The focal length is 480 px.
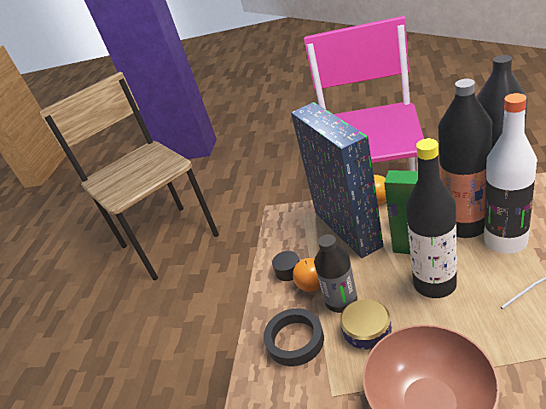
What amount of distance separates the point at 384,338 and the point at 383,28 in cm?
158.7

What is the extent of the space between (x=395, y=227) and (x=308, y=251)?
0.200 metres

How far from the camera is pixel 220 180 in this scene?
2.929 metres

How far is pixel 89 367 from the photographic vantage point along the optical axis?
2033mm

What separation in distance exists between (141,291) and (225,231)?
1.713 ft

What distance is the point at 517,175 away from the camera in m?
0.780

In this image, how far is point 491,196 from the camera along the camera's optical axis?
2.739 ft

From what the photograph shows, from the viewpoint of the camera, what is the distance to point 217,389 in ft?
5.902

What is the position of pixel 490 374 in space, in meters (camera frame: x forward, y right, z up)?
(0.669, 0.303, -0.237)

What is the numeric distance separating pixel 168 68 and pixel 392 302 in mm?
2337

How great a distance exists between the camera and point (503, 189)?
80.6cm

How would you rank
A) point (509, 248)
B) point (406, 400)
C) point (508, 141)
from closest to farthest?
point (406, 400) < point (508, 141) < point (509, 248)

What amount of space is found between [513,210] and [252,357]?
0.521m

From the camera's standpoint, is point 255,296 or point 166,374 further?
point 166,374

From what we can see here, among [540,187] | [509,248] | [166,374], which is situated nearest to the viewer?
[509,248]

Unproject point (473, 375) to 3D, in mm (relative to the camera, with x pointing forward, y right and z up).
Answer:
(700, 293, -250)

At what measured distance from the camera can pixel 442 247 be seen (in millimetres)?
775

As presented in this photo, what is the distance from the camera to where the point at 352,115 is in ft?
7.286

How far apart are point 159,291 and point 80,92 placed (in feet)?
3.276

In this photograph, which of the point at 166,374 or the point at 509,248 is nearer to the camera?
the point at 509,248

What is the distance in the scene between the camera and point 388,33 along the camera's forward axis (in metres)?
1.999

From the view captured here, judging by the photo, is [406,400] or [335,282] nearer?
[406,400]

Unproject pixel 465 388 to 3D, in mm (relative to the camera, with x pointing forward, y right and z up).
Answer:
(704, 282, -270)
